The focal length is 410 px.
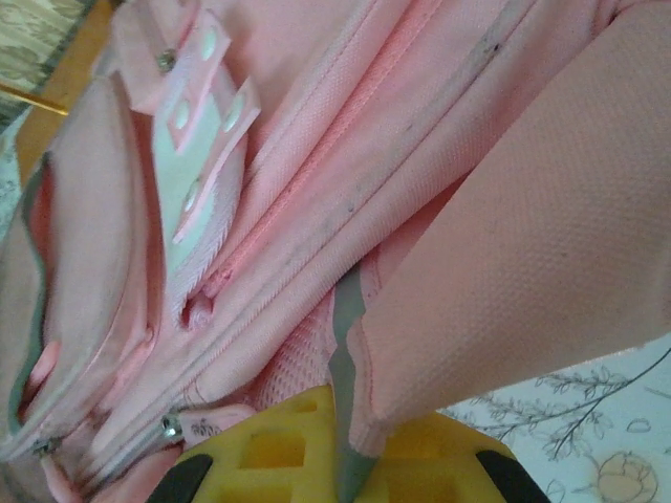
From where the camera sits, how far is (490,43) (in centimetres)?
10.3

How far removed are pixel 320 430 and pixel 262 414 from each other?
1.2 centimetres

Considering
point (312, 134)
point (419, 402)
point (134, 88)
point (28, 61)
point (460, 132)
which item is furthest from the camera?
point (28, 61)

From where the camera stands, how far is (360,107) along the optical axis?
12.9 centimetres

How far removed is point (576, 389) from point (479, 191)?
0.12 meters

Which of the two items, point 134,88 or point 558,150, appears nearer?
point 558,150

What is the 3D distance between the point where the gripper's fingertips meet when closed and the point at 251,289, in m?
0.06

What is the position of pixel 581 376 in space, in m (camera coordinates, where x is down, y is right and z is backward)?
(0.048, 0.093, -0.155)

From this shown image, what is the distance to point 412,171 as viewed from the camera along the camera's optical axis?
0.374 feet

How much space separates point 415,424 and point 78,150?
0.27m

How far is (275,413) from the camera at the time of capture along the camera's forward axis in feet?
0.25

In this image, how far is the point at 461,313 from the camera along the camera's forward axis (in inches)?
2.55

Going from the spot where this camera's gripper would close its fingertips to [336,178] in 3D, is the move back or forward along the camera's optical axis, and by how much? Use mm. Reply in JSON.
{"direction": "forward", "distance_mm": 36}

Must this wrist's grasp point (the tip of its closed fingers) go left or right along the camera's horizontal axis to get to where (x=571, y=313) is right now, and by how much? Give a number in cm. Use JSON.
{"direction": "right", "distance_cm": 3.8}

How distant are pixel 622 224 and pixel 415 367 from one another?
0.04m

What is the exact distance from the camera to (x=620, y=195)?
0.214 ft

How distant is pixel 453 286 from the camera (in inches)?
2.63

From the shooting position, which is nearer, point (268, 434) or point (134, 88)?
point (268, 434)

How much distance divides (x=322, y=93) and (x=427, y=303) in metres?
0.08

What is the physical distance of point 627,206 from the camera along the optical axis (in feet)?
0.21

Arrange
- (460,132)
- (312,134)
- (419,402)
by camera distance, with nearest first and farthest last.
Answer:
1. (419,402)
2. (460,132)
3. (312,134)

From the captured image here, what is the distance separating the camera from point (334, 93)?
0.410 feet

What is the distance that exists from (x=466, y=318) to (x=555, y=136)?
36 mm

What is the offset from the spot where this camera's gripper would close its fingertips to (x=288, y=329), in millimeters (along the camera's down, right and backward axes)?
(-8, -19, -51)

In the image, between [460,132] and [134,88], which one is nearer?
[460,132]

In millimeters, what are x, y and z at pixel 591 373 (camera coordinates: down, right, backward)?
(46, 96, -153)

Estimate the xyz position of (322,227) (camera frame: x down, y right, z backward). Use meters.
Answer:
(-0.007, -0.005, -0.129)
